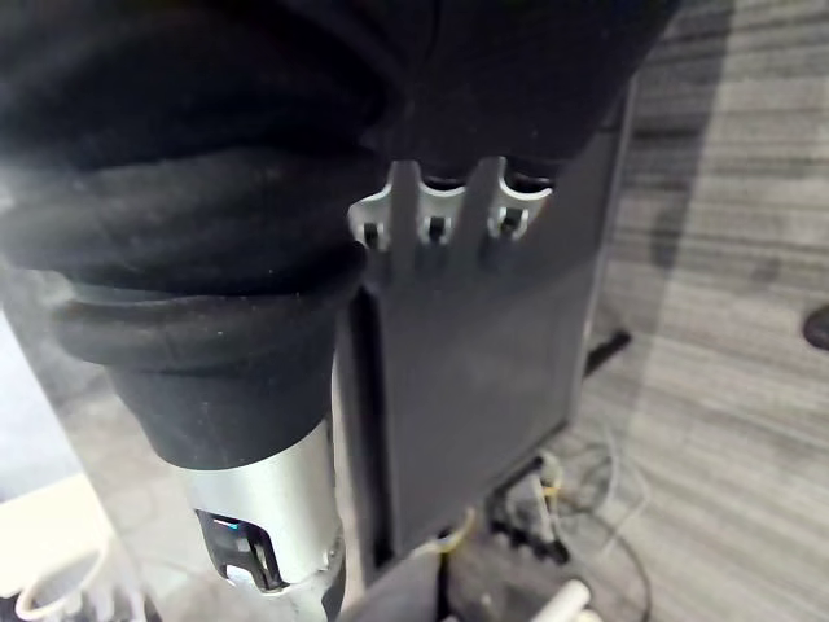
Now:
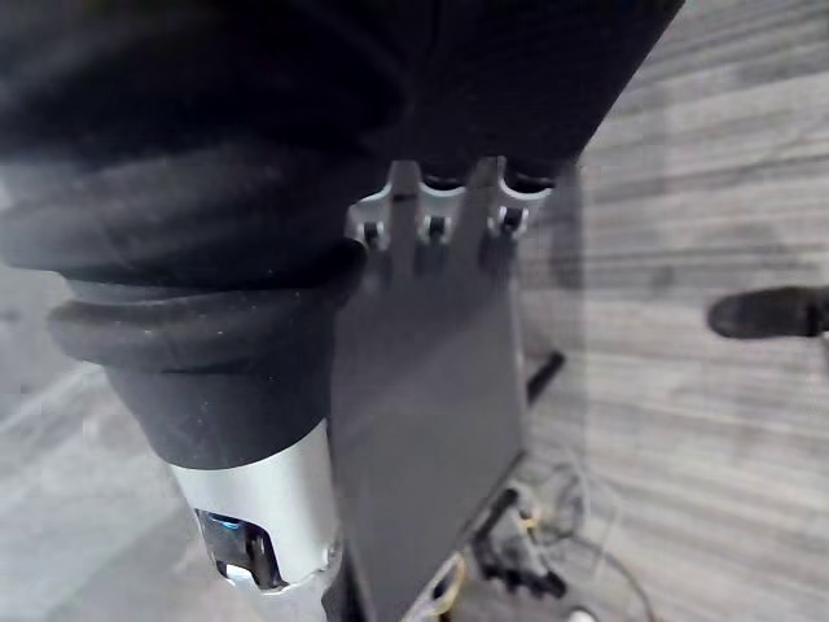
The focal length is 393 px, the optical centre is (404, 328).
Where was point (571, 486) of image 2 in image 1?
[601, 466]
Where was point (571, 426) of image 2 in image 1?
[618, 408]
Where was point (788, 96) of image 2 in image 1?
out of view
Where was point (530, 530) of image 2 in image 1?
[547, 498]
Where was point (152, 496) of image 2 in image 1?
hidden
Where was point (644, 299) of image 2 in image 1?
[738, 292]
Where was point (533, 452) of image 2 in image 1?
[572, 426]
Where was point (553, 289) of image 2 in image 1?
[642, 264]
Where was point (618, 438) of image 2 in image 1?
[665, 429]
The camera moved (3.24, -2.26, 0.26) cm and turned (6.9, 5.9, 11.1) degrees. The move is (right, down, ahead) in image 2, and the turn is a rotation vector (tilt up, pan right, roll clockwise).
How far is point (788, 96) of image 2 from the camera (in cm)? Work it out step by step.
In image 1: out of view, so can't triangulate
Depth: about 43.7 cm
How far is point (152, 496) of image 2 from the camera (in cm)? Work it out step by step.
In image 1: hidden, so can't triangulate
Depth: about 21.3 cm
